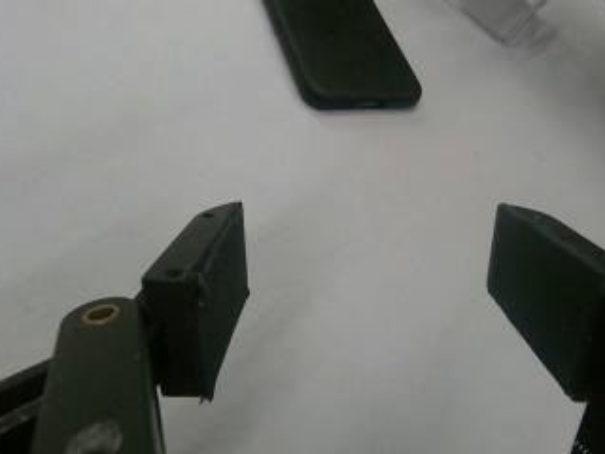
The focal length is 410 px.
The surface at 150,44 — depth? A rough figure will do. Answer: 21 centimeters
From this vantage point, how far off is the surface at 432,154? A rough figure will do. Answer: 23 centimeters
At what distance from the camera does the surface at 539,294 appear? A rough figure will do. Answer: 9 centimeters
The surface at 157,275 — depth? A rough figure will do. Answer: 7 centimeters
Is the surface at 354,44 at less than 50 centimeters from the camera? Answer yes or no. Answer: Yes
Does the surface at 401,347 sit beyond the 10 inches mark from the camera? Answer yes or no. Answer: No
